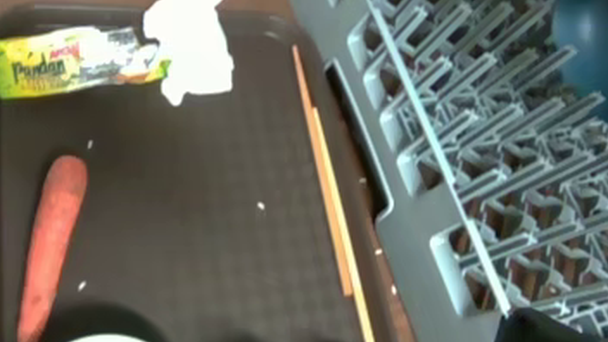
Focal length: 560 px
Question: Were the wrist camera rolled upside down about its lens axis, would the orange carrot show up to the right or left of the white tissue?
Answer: right

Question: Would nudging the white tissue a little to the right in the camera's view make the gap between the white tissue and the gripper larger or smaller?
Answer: smaller

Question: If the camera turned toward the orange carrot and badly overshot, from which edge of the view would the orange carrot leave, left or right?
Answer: right

